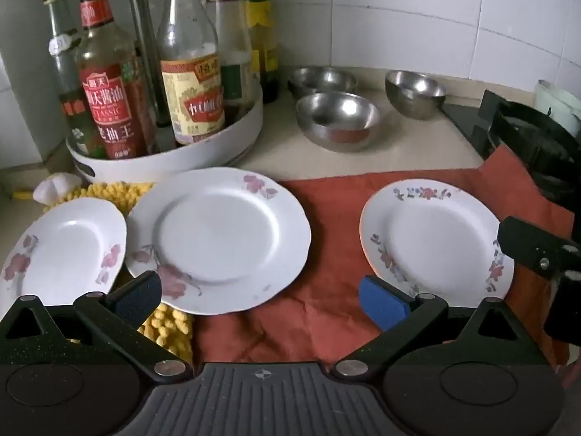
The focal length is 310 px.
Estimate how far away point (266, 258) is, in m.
0.277
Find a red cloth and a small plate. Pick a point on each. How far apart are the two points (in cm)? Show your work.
Red cloth: at (317, 319), depth ≈ 23.6 cm
Small plate: at (225, 238), depth ≈ 29.5 cm
Gap in the image plane ≈ 10.0 cm
Depth gap = 29.5 - 23.6 = 5.9 cm
Straight-line distance = sqrt(gap in the image plane^2 + depth gap^2) = sqrt(10.0^2 + 5.9^2) = 11.6 cm
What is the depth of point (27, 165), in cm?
38.0
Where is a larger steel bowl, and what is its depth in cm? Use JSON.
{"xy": [354, 112], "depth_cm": 42.8}
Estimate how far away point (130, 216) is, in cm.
29.9
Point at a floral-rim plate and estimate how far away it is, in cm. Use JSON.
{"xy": [427, 238], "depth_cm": 28.3}
